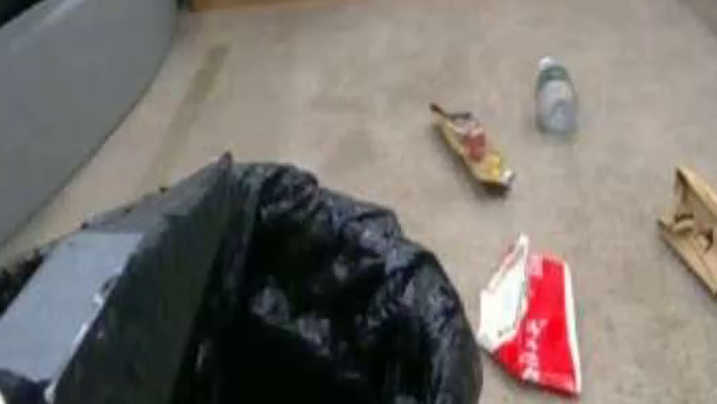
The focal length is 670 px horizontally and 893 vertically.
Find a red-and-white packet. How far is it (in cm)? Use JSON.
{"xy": [527, 303], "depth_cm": 70.7}
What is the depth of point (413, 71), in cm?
121.3
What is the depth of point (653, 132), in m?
1.00
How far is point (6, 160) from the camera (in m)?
0.86
